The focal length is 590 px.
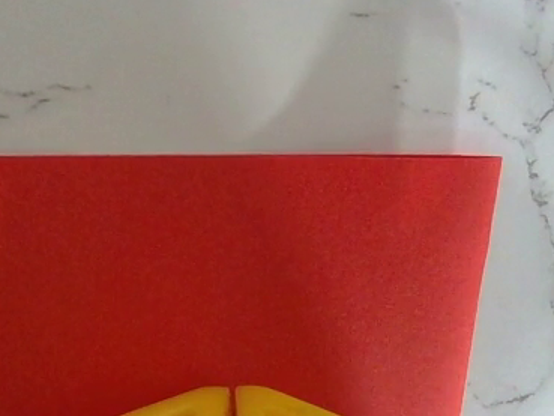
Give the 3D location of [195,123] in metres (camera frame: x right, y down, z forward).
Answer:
(-0.011, -0.011, 0.080)

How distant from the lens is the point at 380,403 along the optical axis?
0.109 metres

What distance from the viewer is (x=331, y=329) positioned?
98mm

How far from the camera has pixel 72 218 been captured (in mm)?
71

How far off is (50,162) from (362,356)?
0.063 meters

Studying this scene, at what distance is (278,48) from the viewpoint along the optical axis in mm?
85

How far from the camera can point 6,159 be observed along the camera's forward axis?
65mm

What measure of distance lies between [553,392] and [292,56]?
111 millimetres

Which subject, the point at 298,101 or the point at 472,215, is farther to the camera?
the point at 472,215

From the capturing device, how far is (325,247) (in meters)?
0.094

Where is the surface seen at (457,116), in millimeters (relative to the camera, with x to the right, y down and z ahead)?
(32, -16, 109)

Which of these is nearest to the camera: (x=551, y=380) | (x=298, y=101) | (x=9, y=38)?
(x=9, y=38)

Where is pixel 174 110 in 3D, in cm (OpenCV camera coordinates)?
(-1.4, -1.3, 7.8)

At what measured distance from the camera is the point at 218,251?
0.273 ft

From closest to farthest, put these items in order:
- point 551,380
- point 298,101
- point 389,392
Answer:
point 298,101 → point 389,392 → point 551,380

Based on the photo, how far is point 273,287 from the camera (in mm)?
90

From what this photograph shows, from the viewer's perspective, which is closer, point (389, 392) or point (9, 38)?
point (9, 38)

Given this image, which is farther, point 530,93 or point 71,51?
point 530,93

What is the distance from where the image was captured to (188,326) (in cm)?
8.3

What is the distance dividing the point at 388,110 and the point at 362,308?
0.033m

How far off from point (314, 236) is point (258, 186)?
0.013 metres

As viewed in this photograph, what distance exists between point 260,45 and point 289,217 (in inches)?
0.99

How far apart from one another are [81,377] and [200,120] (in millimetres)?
38
